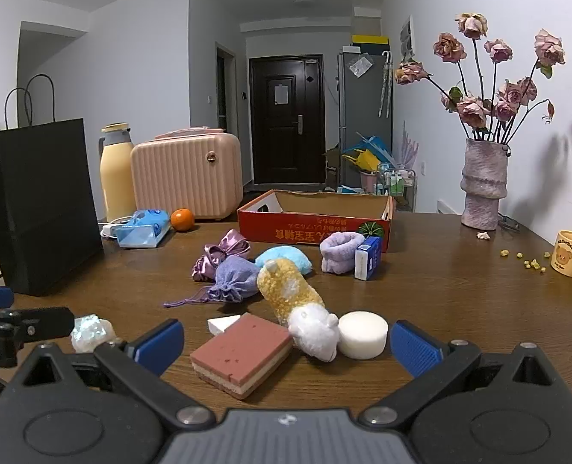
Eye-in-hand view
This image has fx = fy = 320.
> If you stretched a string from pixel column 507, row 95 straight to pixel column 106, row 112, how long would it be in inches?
~139.4 inches
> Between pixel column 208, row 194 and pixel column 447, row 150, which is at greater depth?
pixel column 447, row 150
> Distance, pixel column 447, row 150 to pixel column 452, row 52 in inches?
~44.0 inches
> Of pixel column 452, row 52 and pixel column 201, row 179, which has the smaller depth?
pixel column 452, row 52
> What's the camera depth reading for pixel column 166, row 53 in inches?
~104.3 inches
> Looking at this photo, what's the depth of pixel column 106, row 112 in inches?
~114.1 inches
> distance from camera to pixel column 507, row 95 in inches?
~21.2 inches
